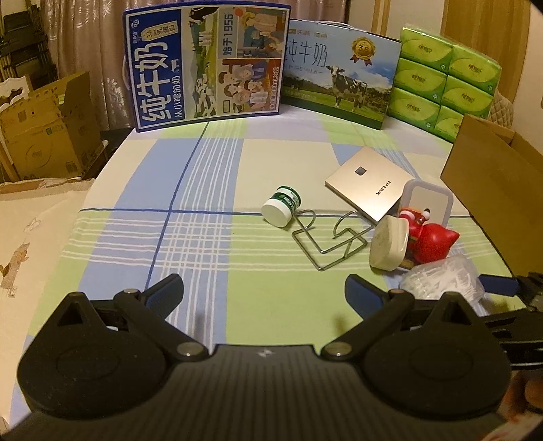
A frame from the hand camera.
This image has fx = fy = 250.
> Is the spot at pixel <457, 183> at less than 67cm from the camera?
1: No 2: Yes
2
> The spot at pixel <283, 277> is how far from the camera?
1: 37.1cm 2: 12.6cm 3: 21.6cm
3
> Q: distance between the spot at pixel <457, 183> and the spot at pixel <75, 229>?
1: 37.9cm 2: 77.9cm 3: 54.4cm 4: 26.5cm
3
> Of the two, the spot at pixel <189, 307> and the spot at pixel <367, 189>, which is closest to the camera?
1: the spot at pixel <367, 189> 2: the spot at pixel <189, 307>
2
> I need to know which of the spot at pixel <75, 229> and the spot at pixel <173, 24> is farther from the camera.
1: the spot at pixel <173, 24> 2: the spot at pixel <75, 229>
1
> What's the distance from my viewpoint to the spot at pixel <296, 270>?
1: 171.6cm 2: 86.8cm 3: 43.9cm 4: 22.2cm
4
